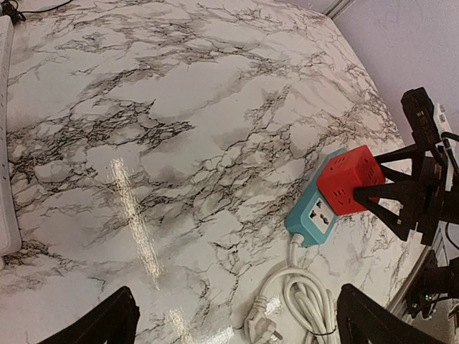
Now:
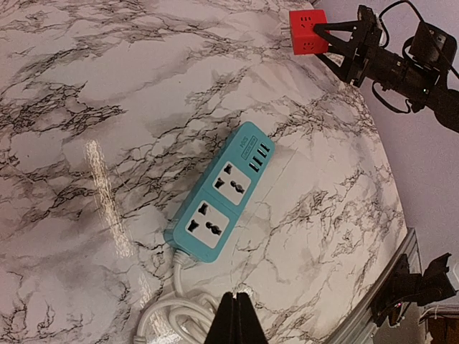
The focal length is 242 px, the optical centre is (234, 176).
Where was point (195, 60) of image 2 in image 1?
[246, 80]
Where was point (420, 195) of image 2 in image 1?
hidden
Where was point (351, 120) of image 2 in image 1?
[378, 127]
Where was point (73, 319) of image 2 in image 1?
[156, 319]
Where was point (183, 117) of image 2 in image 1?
[244, 131]
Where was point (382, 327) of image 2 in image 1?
[416, 318]
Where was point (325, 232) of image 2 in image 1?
[365, 230]
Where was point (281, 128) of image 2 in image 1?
[323, 139]
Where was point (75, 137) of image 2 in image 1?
[152, 151]
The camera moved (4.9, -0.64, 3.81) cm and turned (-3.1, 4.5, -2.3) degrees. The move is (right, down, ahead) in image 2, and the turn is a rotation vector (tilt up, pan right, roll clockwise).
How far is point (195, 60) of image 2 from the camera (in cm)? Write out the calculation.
In image 1: (246, 80)
Lens distortion: too large to triangulate
Estimated depth ≈ 29.3 cm
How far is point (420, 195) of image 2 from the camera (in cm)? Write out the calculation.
In image 1: hidden, so can't triangulate
Estimated depth ≈ 50.4 cm
